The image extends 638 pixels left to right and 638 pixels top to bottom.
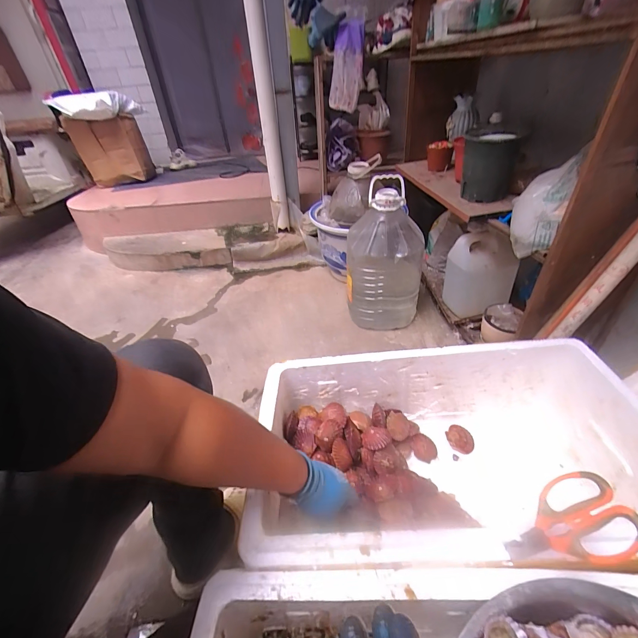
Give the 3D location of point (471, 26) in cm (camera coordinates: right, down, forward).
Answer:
(43.5, -83.3, 90.8)

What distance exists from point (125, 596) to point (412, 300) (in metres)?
1.07

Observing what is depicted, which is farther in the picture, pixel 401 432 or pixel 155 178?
pixel 155 178

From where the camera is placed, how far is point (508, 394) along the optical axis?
77.7 cm

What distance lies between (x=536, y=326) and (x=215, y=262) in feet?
4.82

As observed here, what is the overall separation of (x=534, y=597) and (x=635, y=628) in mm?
113

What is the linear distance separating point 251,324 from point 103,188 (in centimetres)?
169.2

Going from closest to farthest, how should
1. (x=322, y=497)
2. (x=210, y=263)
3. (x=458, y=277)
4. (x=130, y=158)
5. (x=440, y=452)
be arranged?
1. (x=322, y=497)
2. (x=440, y=452)
3. (x=458, y=277)
4. (x=210, y=263)
5. (x=130, y=158)

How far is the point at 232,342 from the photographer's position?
1.25 metres

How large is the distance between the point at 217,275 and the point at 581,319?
147.7cm

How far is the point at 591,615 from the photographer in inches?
15.32

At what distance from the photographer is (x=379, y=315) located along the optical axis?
3.908ft

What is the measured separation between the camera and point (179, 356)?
427mm

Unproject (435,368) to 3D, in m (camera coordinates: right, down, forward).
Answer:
(0.265, 0.114, 0.726)

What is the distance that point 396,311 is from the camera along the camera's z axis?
3.830 feet

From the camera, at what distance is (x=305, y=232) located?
1.65 m

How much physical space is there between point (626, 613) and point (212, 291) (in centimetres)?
153.8

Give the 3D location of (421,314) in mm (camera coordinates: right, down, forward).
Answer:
(401, -16, 1242)

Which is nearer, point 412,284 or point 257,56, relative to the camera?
point 412,284

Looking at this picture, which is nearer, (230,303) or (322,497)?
(322,497)

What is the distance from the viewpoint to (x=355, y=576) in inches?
16.76

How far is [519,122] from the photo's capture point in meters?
1.03

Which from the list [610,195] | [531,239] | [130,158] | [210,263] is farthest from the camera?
[130,158]
